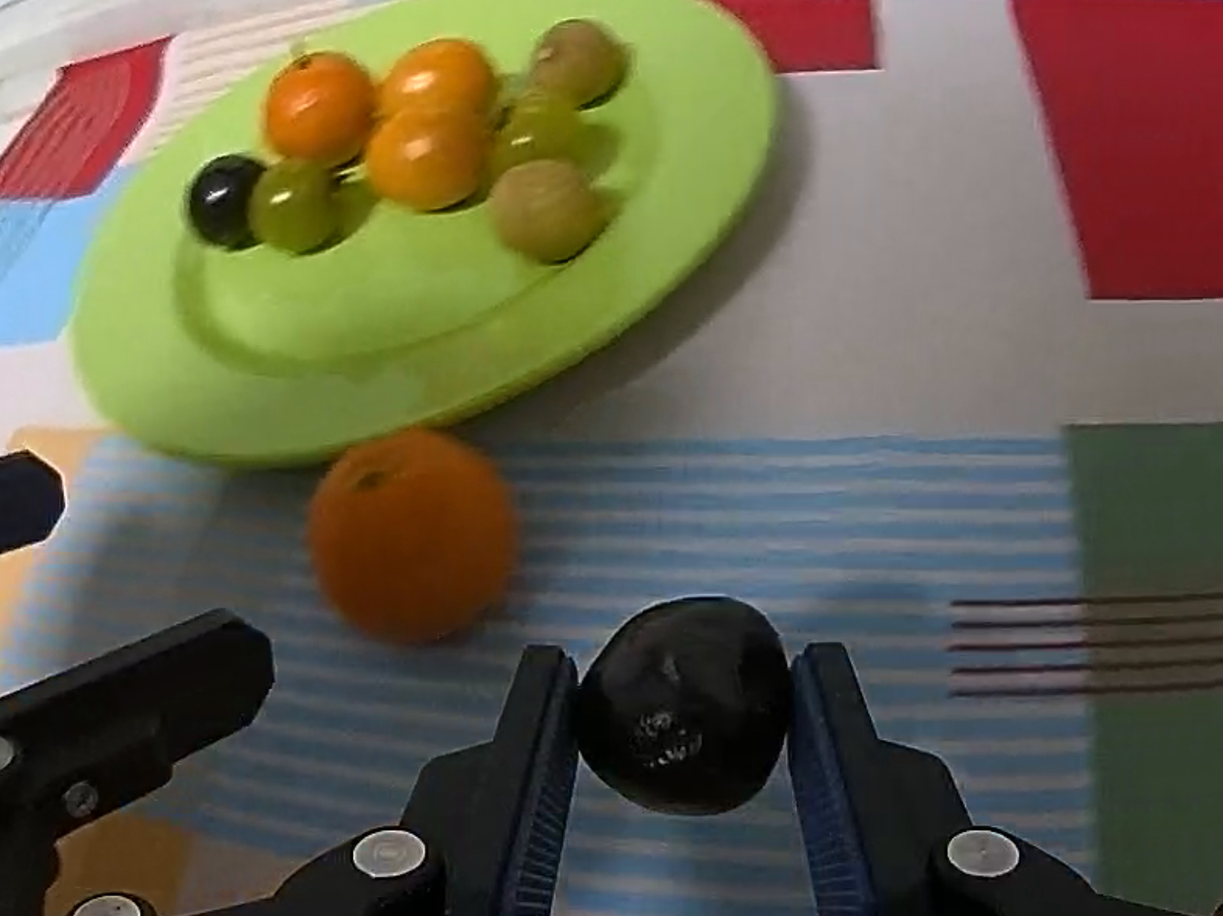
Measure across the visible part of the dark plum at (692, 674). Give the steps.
True span: about 2.7 cm
Opposite edges: (654, 810), (715, 598)
Apparent span = sqrt((715 - 654)^2 + (810 - 598)^2) = 221 px
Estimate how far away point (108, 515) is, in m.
0.22
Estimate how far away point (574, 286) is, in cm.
21.7
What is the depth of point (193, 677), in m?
0.11
